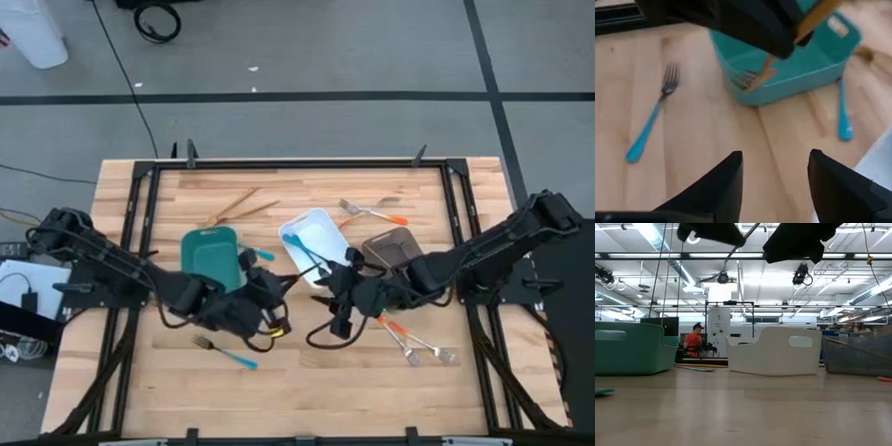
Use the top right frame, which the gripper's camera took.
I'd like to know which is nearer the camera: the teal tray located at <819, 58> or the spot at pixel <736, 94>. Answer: spot at pixel <736, 94>
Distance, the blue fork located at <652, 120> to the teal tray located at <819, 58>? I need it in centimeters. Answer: 29.1
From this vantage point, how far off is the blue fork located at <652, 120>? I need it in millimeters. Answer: 362
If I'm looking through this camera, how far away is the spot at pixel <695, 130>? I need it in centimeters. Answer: 34.8
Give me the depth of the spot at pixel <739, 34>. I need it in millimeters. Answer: 121
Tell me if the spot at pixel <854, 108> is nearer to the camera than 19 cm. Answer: no
